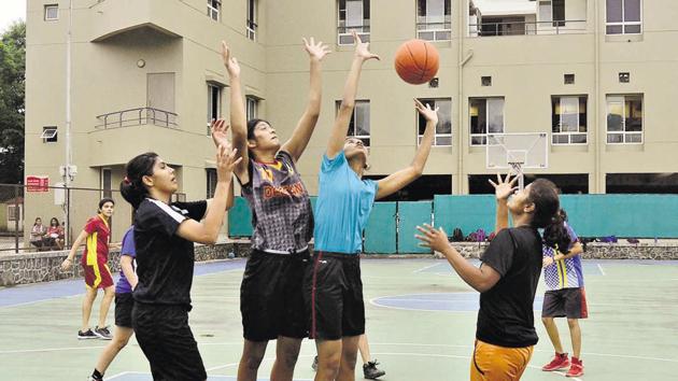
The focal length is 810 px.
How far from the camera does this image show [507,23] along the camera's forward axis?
37.0 meters

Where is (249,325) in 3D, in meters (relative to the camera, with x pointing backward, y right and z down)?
(-5.35, -0.60, 0.89)

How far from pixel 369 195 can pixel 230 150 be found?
4.29ft

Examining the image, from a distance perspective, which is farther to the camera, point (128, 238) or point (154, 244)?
point (128, 238)

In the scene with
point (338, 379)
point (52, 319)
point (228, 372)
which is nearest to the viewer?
point (338, 379)

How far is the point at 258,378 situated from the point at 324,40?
27.5 metres

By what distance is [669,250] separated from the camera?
97.6 feet

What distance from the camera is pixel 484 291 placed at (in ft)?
15.1

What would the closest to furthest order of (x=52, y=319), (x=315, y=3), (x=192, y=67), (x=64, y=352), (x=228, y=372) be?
1. (x=228, y=372)
2. (x=64, y=352)
3. (x=52, y=319)
4. (x=192, y=67)
5. (x=315, y=3)

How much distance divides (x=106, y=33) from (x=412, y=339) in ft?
69.1

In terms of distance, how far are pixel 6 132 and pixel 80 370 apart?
42.6 meters

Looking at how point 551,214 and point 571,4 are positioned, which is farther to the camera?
point 571,4

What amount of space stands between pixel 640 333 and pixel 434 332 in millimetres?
3010

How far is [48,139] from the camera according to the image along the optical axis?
97.4ft

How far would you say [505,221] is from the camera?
524 centimetres

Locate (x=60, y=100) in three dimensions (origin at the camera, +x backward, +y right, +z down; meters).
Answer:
(-29.58, -10.18, -3.29)

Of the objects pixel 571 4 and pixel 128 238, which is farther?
pixel 571 4

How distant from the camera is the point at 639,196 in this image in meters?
29.1

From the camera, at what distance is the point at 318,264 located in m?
5.33

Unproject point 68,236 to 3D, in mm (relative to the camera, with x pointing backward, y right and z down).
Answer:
(-21391, -7164, 1211)

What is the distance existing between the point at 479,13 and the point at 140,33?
1725 cm

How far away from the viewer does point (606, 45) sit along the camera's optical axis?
3247 cm

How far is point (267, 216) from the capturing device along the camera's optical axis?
5.38 metres
